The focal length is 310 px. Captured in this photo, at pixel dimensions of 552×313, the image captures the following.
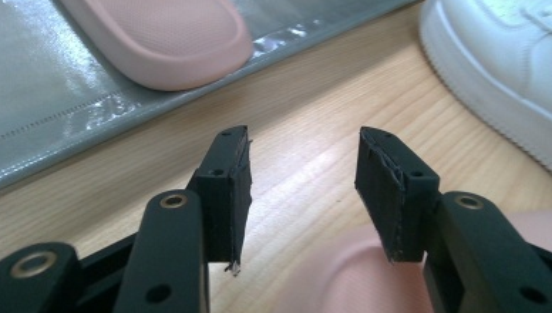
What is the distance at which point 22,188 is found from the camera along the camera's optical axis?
0.516 ft

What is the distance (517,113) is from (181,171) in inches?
9.40

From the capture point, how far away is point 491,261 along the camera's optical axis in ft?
0.183

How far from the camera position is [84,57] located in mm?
205

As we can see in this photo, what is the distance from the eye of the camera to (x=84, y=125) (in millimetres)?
176

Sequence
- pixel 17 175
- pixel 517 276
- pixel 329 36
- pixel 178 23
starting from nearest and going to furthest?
pixel 517 276 < pixel 17 175 < pixel 178 23 < pixel 329 36

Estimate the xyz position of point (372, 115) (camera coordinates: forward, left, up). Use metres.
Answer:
(0.224, -0.070, 0.030)

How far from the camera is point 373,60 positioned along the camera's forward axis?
10.17 inches

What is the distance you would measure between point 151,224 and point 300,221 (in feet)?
0.373

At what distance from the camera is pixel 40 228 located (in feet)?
0.489

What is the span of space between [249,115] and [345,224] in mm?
91

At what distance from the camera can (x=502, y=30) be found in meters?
0.220

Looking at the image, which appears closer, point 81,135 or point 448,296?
point 448,296

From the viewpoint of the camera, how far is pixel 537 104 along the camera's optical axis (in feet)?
0.690

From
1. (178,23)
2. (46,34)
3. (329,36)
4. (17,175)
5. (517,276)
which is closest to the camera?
(517,276)

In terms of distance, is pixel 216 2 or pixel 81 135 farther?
pixel 216 2

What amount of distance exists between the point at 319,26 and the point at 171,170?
0.563ft

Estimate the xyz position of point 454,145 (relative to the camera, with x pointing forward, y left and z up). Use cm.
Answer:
(22.2, -13.1, 0.8)

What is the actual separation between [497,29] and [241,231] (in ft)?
0.811

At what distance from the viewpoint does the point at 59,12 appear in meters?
0.222

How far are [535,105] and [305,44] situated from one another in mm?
172

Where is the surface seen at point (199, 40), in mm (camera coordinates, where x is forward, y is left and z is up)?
(186, 46, 70)

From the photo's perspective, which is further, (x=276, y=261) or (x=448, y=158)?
(x=448, y=158)
